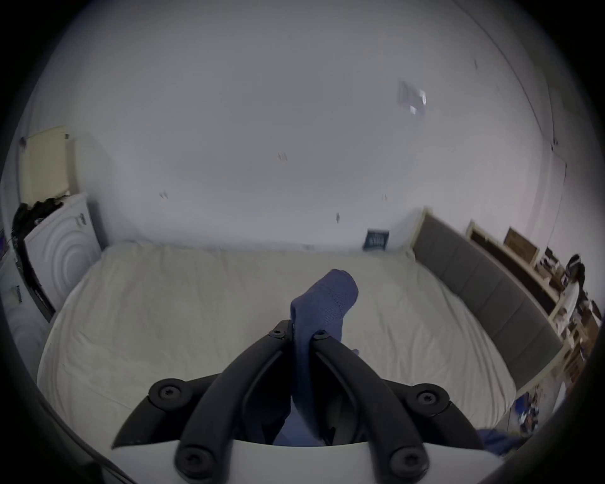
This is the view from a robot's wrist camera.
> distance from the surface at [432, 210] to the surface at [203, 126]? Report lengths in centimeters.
About 142.0 cm apart.
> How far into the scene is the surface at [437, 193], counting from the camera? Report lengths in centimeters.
The camera is 102.1 cm from the surface at [437, 193].
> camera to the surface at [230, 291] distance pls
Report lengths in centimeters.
Maybe 63.1 cm.
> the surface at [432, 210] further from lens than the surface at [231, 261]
yes
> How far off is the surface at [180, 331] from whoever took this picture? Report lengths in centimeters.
43.6 cm from the camera.
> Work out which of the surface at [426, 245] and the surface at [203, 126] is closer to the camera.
The nearer one is the surface at [203, 126].
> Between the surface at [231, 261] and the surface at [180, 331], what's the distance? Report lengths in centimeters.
It comes to 40.8 cm.
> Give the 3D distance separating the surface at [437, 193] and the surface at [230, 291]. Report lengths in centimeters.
Approximately 140.3 cm.
